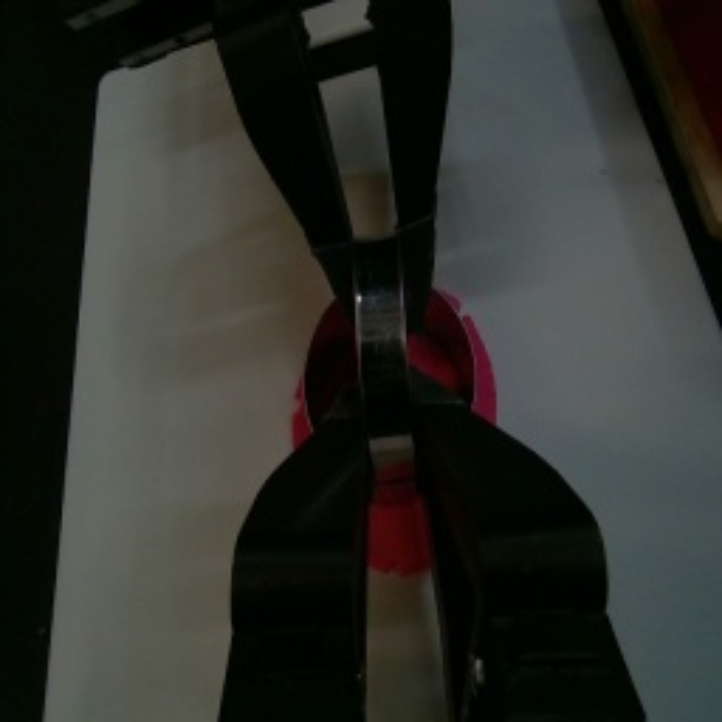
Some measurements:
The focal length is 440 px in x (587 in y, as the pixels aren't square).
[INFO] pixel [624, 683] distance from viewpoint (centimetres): 6.3
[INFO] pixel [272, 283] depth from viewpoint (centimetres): 20.7
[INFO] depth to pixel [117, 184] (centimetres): 23.4
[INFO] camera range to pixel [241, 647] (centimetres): 6.9
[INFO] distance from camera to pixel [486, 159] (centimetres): 20.5
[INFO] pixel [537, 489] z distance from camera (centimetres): 8.1
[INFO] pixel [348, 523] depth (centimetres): 7.7
